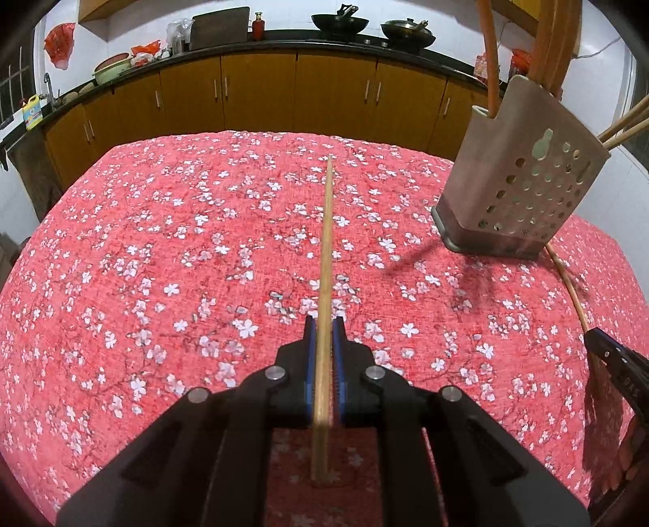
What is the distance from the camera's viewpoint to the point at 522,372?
0.375 ft

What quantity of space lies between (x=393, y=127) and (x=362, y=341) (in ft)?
4.301

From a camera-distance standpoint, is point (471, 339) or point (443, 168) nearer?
point (471, 339)

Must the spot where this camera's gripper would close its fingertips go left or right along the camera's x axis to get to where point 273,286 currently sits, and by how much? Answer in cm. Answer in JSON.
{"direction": "left", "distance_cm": 2.9}

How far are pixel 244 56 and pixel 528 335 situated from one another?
52.98 inches

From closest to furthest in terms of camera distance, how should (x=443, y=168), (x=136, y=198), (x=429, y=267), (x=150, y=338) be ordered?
(x=150, y=338)
(x=429, y=267)
(x=136, y=198)
(x=443, y=168)

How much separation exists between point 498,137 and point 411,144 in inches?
51.14

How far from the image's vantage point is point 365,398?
0.068 meters

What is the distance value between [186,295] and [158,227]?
76 millimetres

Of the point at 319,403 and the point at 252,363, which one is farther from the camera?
the point at 252,363

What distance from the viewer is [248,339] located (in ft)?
0.395

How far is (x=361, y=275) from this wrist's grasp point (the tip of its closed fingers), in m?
0.044

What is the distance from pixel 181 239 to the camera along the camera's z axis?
0.159 metres

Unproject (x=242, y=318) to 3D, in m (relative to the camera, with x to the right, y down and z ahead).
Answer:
(-0.044, 0.029, 0.128)

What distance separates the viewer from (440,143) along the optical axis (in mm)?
1177

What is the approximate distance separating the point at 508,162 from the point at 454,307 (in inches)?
3.97

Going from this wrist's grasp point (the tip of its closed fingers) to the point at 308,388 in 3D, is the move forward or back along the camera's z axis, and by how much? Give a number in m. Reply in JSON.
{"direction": "back", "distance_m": 0.059}

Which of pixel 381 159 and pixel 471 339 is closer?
pixel 471 339

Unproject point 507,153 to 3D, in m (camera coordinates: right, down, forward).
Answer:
(0.111, -0.067, 0.109)

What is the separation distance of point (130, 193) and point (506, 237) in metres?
0.355

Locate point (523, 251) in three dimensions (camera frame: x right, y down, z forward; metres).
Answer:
(0.187, -0.013, 0.178)

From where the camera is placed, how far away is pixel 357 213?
0.194 meters

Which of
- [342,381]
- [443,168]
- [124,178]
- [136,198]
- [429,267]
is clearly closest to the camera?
[342,381]

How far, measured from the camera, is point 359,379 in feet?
0.247

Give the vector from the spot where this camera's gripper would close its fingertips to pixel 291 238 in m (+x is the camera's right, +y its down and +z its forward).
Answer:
(-0.022, -0.053, 0.039)

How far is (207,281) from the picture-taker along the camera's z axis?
0.458ft

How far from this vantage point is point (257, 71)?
0.892 meters
